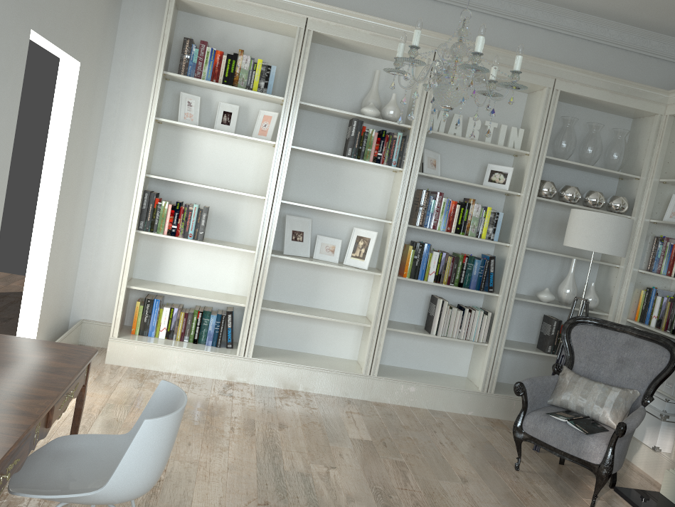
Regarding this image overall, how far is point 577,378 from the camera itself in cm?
412

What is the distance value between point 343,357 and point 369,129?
1867mm

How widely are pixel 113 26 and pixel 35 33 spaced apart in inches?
60.3

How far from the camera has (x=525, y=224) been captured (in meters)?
4.90

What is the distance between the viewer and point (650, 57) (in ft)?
17.3

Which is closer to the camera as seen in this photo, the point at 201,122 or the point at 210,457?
the point at 210,457

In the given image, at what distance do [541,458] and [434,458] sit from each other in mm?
888

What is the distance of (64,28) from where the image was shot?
3489 millimetres

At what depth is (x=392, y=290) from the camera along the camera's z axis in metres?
4.82

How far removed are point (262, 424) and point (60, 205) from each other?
1902 mm

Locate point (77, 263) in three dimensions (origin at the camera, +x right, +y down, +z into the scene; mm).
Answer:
(-1957, 77, 4774)

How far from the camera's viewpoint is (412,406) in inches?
195

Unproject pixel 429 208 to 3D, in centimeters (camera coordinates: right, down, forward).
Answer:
(72, -35, 487)

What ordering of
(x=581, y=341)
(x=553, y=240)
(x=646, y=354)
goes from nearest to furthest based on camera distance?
(x=646, y=354) → (x=581, y=341) → (x=553, y=240)

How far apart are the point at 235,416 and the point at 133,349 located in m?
1.04

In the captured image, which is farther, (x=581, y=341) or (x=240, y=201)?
(x=240, y=201)

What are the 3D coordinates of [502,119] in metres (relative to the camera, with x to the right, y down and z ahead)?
(1.36, -1.10, 5.17)

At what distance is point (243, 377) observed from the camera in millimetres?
4728

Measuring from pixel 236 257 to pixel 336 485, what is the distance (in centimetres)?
217

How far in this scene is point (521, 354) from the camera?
5.44 metres

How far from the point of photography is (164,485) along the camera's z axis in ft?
9.92

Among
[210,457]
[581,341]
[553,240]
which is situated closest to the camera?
[210,457]

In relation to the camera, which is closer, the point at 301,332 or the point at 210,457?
the point at 210,457
